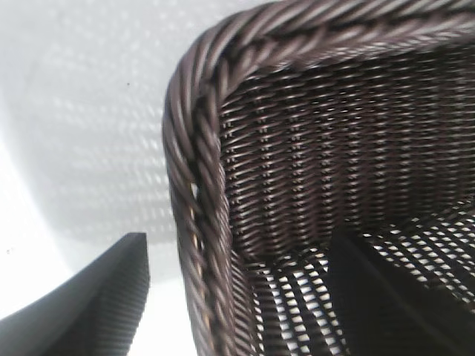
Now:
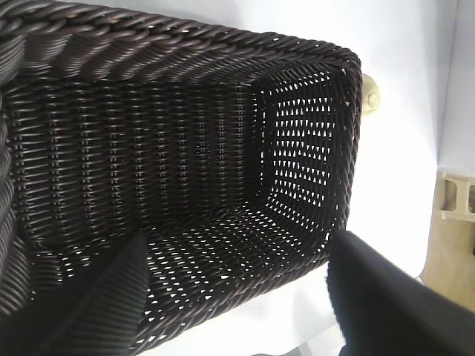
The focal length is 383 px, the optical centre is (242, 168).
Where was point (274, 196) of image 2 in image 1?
out of view
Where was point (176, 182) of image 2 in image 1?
[395, 181]
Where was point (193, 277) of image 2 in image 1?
hidden
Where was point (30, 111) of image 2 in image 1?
[240, 119]
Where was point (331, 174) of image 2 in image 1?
out of view
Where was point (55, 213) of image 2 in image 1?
[266, 225]
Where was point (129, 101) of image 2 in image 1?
[345, 90]
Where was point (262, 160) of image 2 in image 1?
out of view
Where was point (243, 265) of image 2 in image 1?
out of view
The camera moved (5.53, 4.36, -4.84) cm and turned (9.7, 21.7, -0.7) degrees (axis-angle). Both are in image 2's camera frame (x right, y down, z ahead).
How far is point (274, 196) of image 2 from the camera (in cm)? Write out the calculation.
Match in image 1: out of view, so can't triangulate
Depth ~ 36.9 cm
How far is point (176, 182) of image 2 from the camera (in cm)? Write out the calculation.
Match in image 1: (395, 181)
Lens distortion: small
Without the rotation = (395, 181) rotated by (-9.7, -21.7, 0.7) degrees = (243, 245)
Parallax in x = 243 - 176 = 67 px
Pixels from centre = 243 - 242 = 1 px
Depth = (focal length * move right - pixels from centre * move ahead) / parallax = (383 * 5.53 - 1 * (-4.84)) / 67 = (2117.99 - (-4.84)) / 67 = 2122.83 / 67 = 31.7 cm
